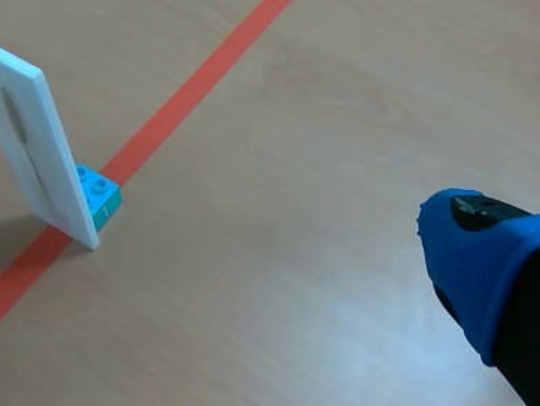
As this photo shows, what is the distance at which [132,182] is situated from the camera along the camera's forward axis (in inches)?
14.00

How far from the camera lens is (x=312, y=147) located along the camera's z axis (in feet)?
1.255

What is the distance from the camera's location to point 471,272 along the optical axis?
97 millimetres

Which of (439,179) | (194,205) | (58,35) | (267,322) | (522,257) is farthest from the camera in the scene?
(58,35)

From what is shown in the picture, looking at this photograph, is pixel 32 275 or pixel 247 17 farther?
pixel 247 17

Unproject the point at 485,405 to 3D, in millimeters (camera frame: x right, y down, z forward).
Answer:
(120, 113, 306)

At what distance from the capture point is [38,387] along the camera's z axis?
28.7 cm

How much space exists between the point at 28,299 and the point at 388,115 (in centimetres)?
27.4

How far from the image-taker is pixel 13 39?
41.0 centimetres

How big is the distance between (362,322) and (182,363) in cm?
10.7

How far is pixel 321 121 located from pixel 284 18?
0.355 feet

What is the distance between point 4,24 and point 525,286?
0.442 m

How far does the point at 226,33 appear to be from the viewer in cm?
43.0

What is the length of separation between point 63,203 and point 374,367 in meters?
0.198

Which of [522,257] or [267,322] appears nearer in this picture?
[522,257]

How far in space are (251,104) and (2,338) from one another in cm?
22.5

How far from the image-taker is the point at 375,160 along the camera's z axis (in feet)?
1.253

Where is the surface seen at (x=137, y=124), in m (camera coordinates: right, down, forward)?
(-0.093, -0.056, 0.379)

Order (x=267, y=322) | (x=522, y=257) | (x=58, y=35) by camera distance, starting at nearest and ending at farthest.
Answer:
(x=522, y=257) < (x=267, y=322) < (x=58, y=35)

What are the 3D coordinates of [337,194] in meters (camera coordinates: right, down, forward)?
(0.045, -0.006, 0.365)

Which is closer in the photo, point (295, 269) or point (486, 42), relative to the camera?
point (295, 269)

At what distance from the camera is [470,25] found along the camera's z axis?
1.509ft

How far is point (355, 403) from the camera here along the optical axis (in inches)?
11.80
